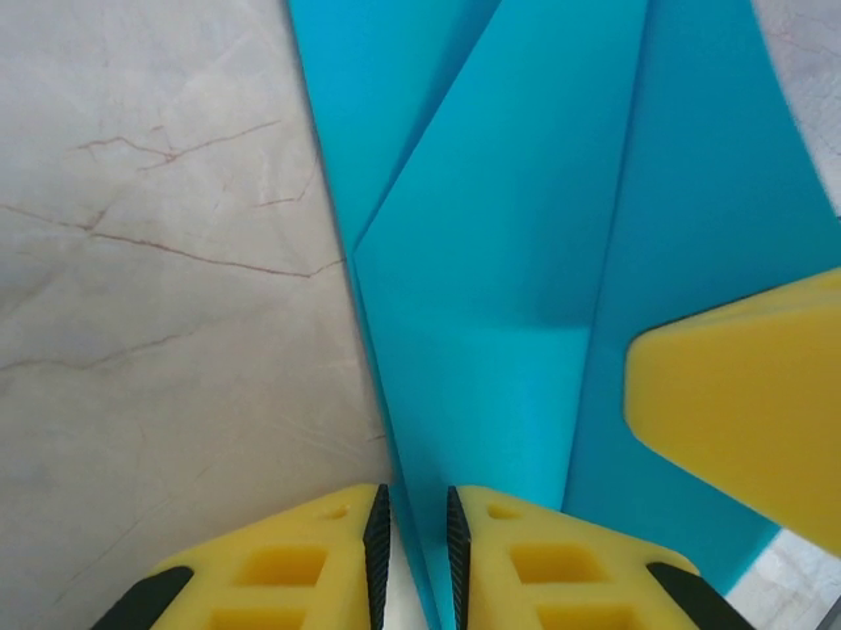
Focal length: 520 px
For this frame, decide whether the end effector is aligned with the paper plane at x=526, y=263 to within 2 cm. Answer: No.
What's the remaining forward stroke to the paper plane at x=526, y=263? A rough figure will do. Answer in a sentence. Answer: The remaining forward travel before the fingers are even with the paper plane at x=526, y=263 is 2 cm.
